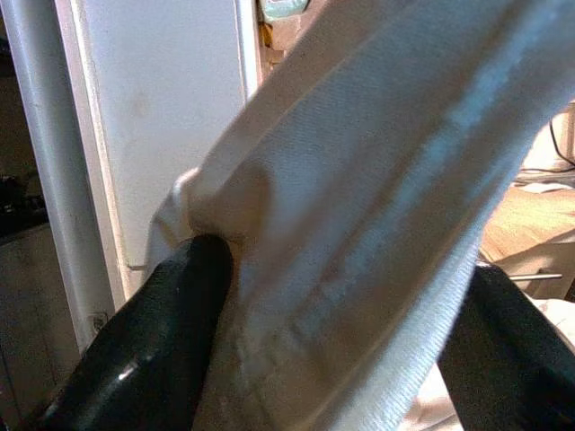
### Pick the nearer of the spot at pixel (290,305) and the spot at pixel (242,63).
The spot at pixel (290,305).

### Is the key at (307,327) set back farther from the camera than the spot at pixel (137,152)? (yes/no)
Not in the image.

